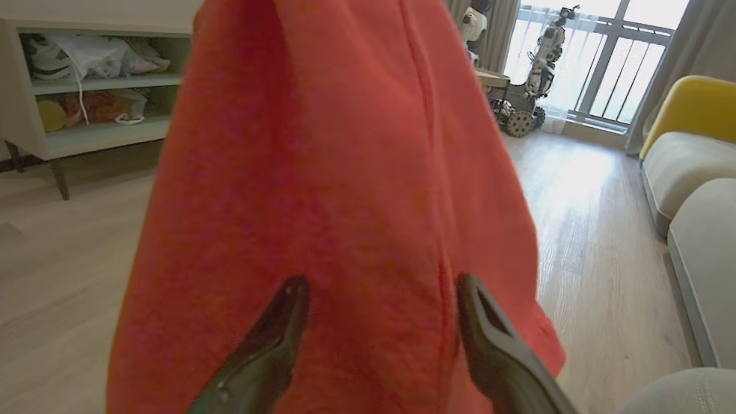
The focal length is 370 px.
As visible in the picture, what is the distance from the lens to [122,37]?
4.289 ft

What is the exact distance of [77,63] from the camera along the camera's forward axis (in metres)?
1.134

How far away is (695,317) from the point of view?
930 mm

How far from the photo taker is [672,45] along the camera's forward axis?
2.871 m

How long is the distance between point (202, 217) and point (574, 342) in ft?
3.343

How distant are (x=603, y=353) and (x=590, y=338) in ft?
0.152

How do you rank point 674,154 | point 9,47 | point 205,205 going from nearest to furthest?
point 205,205, point 9,47, point 674,154

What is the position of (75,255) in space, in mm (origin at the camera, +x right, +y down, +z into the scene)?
(-748, 126, 949)

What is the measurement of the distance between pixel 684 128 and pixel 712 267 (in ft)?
6.091

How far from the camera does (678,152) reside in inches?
69.64

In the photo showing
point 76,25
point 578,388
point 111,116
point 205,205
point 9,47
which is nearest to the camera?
point 205,205

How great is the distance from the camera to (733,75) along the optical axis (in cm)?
258.2

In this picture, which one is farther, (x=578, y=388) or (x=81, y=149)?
(x=81, y=149)

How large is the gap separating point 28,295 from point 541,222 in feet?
5.446

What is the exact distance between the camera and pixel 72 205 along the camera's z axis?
3.835ft

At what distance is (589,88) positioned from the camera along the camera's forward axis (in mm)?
3442

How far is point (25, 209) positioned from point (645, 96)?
396.0 cm

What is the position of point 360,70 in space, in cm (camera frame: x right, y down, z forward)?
(-0.2, -3.6, 10.1)

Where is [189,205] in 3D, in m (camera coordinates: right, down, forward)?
(-0.050, 0.000, 0.105)

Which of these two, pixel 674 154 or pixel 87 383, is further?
pixel 674 154

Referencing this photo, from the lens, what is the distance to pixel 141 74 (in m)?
1.400

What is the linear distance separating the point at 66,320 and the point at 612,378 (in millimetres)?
1189

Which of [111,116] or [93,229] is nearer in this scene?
[93,229]
